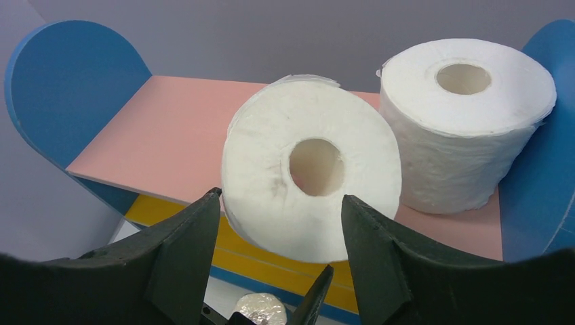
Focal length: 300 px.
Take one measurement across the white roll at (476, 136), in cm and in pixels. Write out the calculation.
Real span ≈ 12.9 cm
Endpoints: (453, 39), (490, 195)
Span in the image = √((490 − 453)² + (195 − 39)²) = 160 px
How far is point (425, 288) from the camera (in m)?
0.061
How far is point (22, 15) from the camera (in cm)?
60.3
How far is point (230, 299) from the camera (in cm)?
63.8
